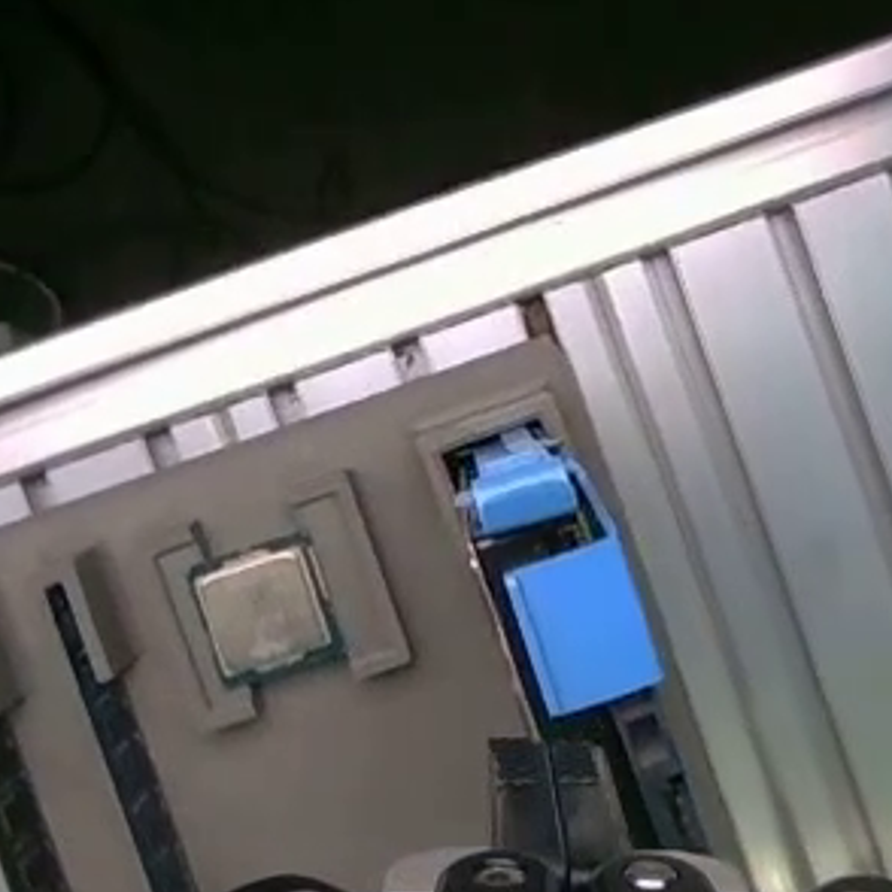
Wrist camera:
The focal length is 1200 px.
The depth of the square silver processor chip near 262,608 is 341mm.
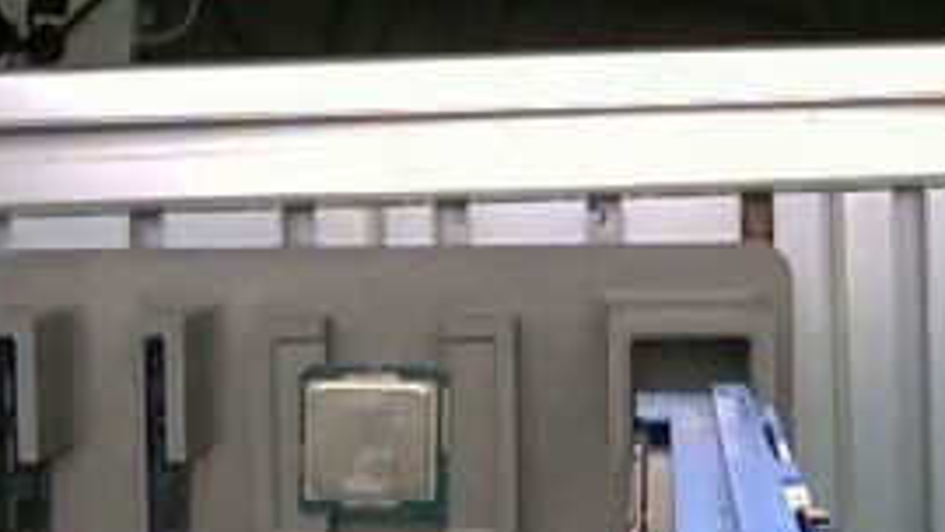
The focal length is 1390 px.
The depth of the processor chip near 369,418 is 343mm.
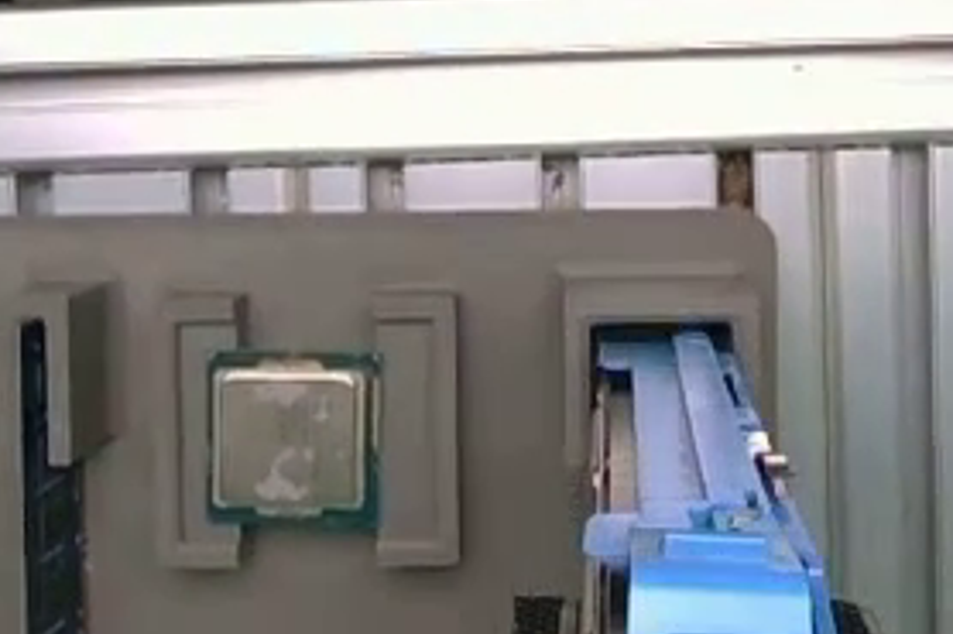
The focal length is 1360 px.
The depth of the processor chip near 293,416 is 289mm.
